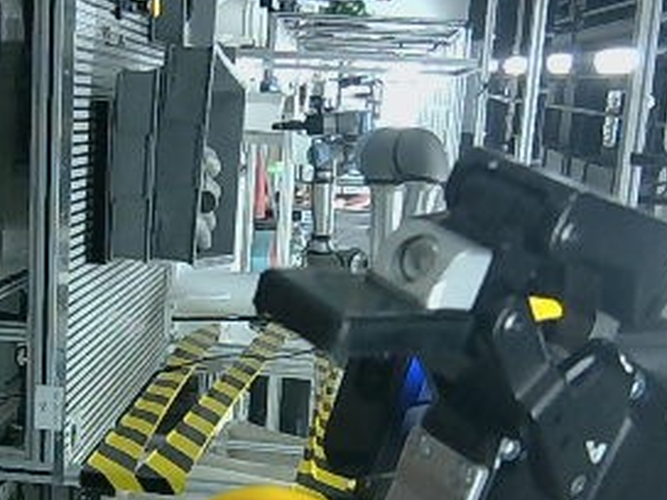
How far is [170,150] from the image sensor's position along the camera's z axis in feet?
7.134

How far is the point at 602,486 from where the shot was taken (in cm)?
27.6

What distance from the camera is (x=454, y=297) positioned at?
0.231 metres

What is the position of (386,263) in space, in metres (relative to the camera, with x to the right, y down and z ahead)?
(0.011, 0.003, 0.241)

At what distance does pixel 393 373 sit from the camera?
1.067 ft

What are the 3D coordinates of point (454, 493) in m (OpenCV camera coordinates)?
(0.026, 0.053, 0.251)

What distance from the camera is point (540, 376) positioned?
0.805 feet

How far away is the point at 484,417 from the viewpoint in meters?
0.247

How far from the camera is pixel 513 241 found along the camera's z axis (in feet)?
0.774

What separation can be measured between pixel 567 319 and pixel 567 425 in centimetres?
2.3

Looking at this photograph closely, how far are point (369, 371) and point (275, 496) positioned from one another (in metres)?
0.138

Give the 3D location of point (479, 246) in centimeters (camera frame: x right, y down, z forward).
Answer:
(2.8, 0.0, 23.0)

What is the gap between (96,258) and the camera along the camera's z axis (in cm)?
212.6

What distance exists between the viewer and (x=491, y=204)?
9.36 inches
